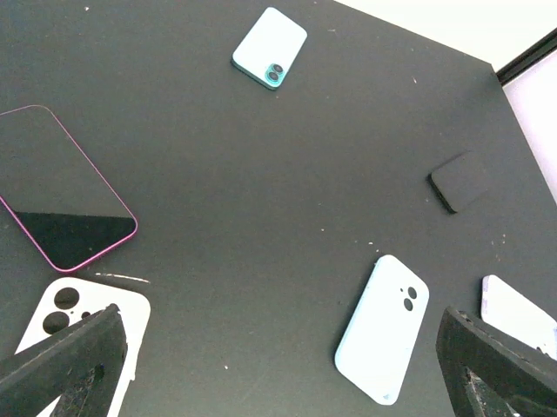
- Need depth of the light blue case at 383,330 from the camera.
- Roughly 36.9 centimeters
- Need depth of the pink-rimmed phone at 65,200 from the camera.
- Roughly 28.3 centimeters
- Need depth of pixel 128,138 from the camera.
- Roughly 33.0 centimeters
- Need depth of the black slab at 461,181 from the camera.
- Roughly 54.3 centimeters
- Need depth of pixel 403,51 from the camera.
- Roughly 63.3 centimeters
